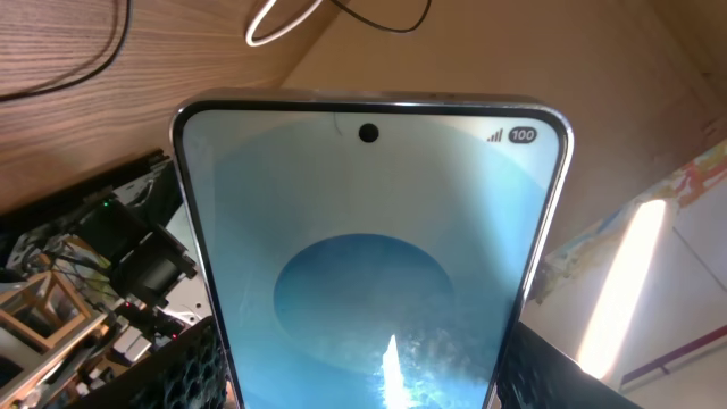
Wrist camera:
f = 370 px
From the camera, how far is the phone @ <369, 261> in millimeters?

75 millimetres

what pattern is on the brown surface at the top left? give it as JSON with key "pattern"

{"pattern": "wood grain"}

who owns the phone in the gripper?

Can't tell who owns it from a photo.

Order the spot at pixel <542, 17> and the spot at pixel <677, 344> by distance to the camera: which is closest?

the spot at pixel <542, 17>

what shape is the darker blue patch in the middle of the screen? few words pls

An oval.

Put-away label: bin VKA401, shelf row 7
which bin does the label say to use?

The label says bin VKA401.

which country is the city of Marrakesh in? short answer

Morocco

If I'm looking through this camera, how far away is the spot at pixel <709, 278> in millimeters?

2165 millimetres

